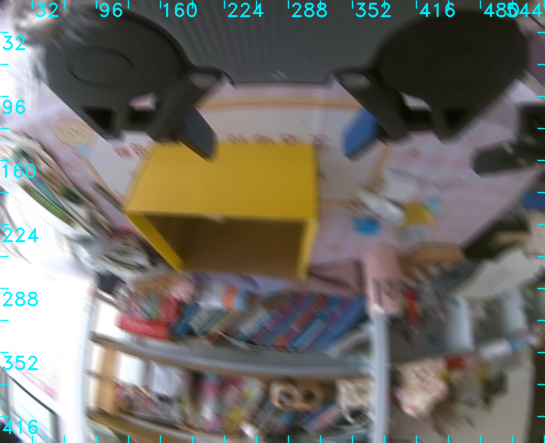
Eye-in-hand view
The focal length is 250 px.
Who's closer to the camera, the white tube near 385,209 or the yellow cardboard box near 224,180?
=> the yellow cardboard box
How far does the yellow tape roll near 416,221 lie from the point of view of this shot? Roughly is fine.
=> 413 millimetres
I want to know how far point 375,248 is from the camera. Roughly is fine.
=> 576 millimetres
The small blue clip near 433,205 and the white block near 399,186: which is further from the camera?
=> the small blue clip
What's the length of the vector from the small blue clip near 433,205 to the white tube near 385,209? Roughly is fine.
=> 111 millimetres
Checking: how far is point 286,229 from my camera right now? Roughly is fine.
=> 496 millimetres
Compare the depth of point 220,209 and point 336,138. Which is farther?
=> point 336,138
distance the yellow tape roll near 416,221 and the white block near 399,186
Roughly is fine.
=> 105 millimetres
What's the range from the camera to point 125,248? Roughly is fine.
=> 578 millimetres
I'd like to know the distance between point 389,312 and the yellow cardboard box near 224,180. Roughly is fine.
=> 443 millimetres
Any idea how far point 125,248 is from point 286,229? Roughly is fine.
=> 435 millimetres
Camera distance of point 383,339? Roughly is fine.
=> 639 millimetres
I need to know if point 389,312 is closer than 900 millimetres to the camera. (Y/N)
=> Y
